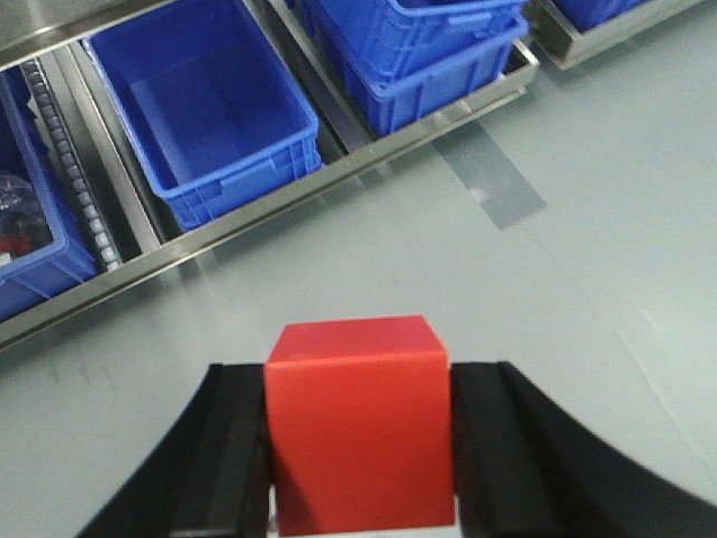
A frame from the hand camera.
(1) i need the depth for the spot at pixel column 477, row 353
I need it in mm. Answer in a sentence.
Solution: From the lens, the spot at pixel column 477, row 353 is about 1156 mm away.
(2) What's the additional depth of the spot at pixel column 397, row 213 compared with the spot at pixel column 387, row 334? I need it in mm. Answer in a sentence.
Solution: Relative to the spot at pixel column 387, row 334, the spot at pixel column 397, row 213 is further back by 1151 mm.
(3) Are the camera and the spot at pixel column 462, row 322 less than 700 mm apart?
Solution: no
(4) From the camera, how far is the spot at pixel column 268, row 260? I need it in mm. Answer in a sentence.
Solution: The scene depth at the spot at pixel column 268, row 260 is 1258 mm.
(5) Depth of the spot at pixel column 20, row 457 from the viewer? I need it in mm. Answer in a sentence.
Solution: Looking through the camera, the spot at pixel column 20, row 457 is about 1188 mm away.
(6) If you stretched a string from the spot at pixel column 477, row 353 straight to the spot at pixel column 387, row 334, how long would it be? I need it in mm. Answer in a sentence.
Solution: distance from the spot at pixel column 477, row 353 to the spot at pixel column 387, row 334 is roughly 1075 mm
